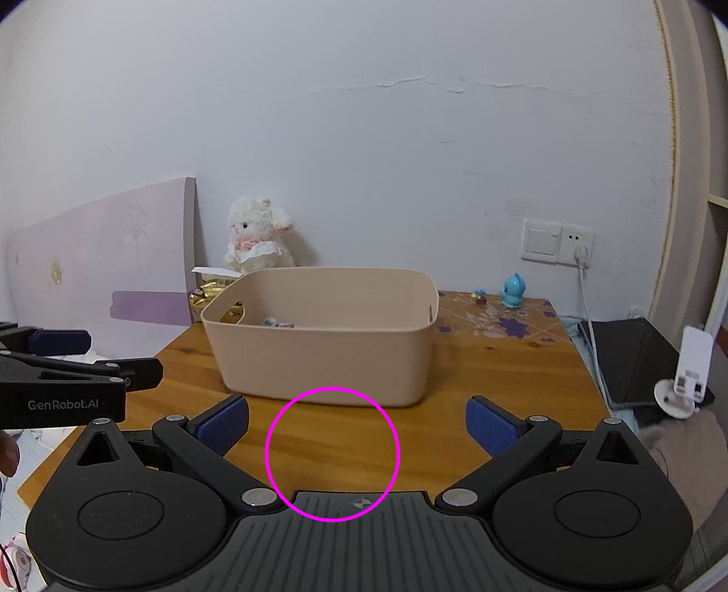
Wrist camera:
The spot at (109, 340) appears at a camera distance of 0.94 m.
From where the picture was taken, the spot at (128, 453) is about 0.06 m away.
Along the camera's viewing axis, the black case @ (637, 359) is 0.52 m out.
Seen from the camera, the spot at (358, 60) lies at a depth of 0.57 m.
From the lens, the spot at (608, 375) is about 0.50 m away.
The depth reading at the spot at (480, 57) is 0.52 m.
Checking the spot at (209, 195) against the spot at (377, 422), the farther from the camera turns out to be the spot at (209, 195).
